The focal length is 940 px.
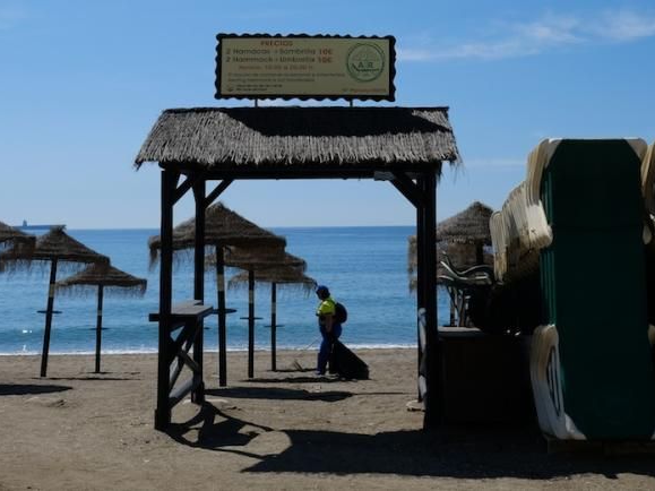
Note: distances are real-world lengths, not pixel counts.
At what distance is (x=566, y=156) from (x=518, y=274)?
81.3 inches

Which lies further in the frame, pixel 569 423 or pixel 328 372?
pixel 328 372

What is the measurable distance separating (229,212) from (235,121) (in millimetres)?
4600

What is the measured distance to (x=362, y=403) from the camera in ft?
35.6

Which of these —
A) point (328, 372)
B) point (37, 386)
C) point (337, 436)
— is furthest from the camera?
point (328, 372)

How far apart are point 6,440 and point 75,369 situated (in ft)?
39.8

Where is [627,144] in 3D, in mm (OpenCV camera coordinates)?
(2334, -791, 7536)

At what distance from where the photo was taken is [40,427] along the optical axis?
8994 mm

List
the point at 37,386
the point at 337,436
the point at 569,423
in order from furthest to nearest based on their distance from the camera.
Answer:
the point at 37,386, the point at 337,436, the point at 569,423

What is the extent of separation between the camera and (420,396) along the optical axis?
1044 centimetres

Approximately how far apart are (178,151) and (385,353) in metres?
15.6

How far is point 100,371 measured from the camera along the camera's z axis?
18.8 meters

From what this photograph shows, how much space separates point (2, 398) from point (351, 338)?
90.6 feet

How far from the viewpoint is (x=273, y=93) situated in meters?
10.7

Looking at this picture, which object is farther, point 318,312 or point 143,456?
point 318,312

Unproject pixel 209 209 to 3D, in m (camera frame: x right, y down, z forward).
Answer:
(-1.84, -0.56, 14.59)

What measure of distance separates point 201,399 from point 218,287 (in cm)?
303

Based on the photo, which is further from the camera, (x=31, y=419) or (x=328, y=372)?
(x=328, y=372)

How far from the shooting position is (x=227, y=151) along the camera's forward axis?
9007mm

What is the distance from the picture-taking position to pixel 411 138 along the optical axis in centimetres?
933

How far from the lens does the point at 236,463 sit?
740 centimetres

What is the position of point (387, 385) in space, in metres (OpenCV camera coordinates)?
(0.85, 2.00, 13.51)

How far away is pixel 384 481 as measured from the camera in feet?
22.0
